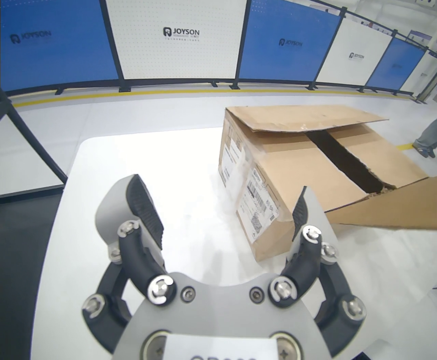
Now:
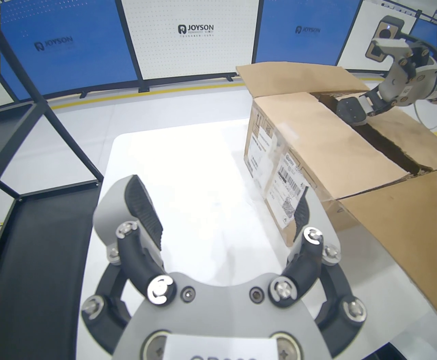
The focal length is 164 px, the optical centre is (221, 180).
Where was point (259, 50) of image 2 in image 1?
[243, 59]
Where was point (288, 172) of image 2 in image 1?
[256, 188]
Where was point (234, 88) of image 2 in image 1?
[218, 94]
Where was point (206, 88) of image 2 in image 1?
[190, 92]
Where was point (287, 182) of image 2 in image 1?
[255, 197]
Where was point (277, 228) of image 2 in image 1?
[248, 242]
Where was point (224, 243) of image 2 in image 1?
[192, 258]
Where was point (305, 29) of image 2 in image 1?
[288, 42]
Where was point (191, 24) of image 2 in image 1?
[176, 27]
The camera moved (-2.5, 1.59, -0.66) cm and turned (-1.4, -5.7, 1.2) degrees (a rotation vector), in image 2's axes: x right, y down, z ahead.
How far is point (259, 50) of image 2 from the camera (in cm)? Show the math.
In image 1: (243, 59)
Lens distortion: too large to triangulate
Depth ≈ 214.5 cm
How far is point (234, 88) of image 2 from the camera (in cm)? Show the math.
In image 1: (218, 94)
Lens distortion: small
Without the rotation = (218, 94) rotated by (1.4, 5.7, -1.2) degrees = (233, 88)
Shift in x = 233 - 234 = -1 px, too small to triangulate
Depth ≈ 222.1 cm
